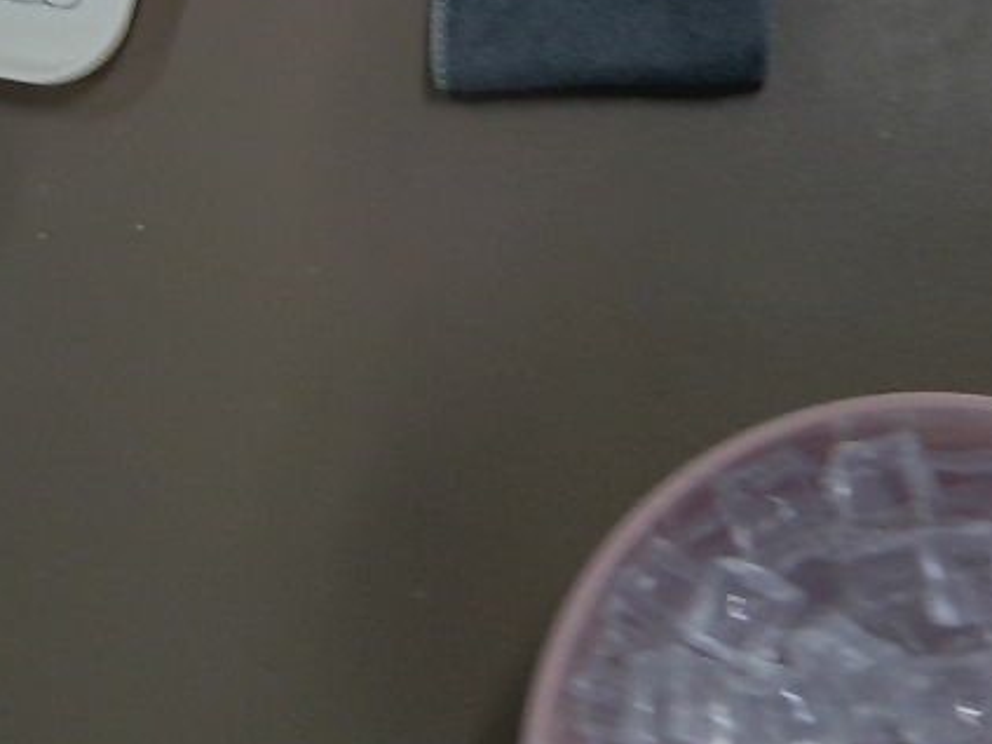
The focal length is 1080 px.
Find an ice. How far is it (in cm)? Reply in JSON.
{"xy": [878, 482], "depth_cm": 29.5}
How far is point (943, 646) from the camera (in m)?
0.289
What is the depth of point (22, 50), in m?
0.453
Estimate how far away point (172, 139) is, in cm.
43.3
